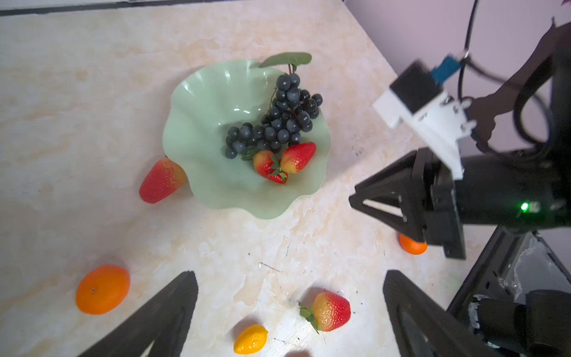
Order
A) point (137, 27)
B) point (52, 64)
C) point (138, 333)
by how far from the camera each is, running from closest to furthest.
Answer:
point (138, 333) → point (52, 64) → point (137, 27)

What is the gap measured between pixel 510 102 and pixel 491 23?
0.531ft

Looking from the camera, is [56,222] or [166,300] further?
[56,222]

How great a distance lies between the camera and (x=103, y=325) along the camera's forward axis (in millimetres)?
211

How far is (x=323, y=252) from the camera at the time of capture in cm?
31.1

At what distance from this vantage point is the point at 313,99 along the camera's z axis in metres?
0.291

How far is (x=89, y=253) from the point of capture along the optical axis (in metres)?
0.228

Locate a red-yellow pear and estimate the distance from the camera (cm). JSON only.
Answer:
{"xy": [162, 181], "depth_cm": 25.0}

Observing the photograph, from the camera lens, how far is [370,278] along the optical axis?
32.0cm

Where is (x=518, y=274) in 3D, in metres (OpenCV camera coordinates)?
(0.473, 0.203, 0.412)

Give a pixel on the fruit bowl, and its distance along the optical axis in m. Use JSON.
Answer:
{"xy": [210, 123], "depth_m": 0.309}

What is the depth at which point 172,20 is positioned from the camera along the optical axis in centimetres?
37.3

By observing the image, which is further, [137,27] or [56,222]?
[137,27]

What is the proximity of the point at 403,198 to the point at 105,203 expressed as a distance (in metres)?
0.339

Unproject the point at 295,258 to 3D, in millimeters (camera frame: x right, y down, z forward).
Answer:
(10, 122, 296)

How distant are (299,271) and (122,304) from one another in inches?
8.32

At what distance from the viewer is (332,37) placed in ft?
1.657

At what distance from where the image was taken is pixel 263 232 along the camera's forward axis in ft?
0.963

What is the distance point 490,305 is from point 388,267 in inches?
6.98
